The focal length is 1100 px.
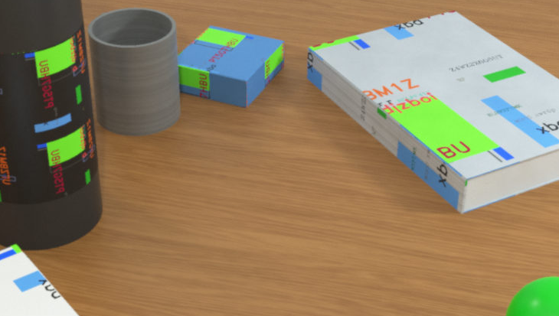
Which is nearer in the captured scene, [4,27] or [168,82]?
[4,27]

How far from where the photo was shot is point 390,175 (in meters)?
0.85

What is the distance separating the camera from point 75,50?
71.5 cm

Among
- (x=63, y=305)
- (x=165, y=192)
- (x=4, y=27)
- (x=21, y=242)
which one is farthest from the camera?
(x=165, y=192)

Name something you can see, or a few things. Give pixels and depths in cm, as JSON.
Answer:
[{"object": "mug", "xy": [135, 71], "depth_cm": 86.3}, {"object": "box", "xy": [229, 66], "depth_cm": 93.8}, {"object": "book", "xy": [463, 109], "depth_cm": 87.4}]

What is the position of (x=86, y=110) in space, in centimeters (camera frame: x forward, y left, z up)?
(74.7, 13.0, 3.2)

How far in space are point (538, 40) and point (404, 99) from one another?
0.22 m

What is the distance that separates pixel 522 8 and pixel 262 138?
355mm

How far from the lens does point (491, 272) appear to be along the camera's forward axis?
754 millimetres

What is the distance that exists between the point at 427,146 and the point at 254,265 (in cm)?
16.8

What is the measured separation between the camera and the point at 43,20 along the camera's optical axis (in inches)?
26.87

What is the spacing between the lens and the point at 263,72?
94.8cm

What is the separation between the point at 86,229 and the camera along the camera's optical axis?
0.79 metres

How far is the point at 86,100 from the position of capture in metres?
0.74

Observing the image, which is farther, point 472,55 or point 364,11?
point 364,11

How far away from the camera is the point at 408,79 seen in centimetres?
91.3

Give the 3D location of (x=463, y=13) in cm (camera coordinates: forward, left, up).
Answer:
(108.8, -18.2, 14.3)

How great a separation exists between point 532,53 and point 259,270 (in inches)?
15.87
